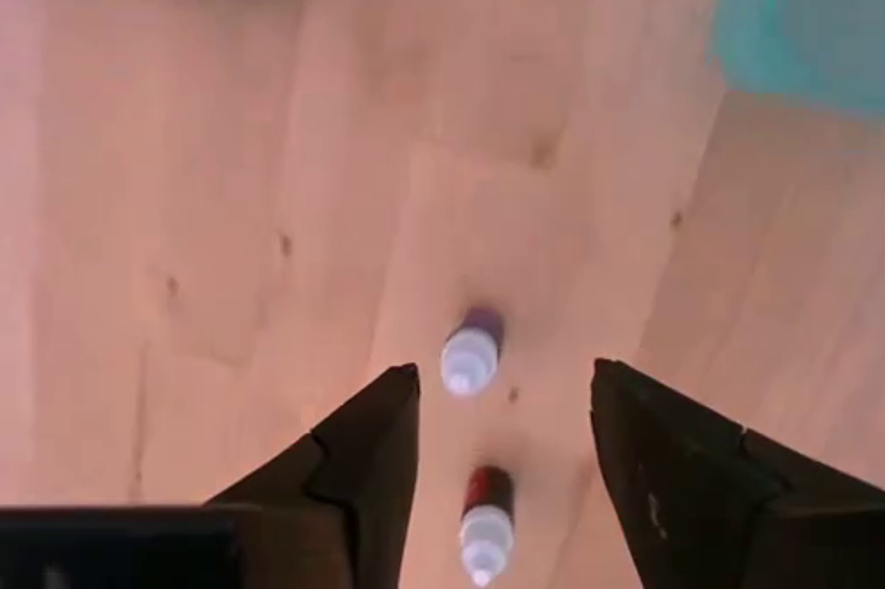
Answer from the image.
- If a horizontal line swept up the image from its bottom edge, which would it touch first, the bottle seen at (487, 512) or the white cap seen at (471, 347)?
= the bottle
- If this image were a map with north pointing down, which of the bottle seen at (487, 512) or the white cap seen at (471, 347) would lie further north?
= the bottle
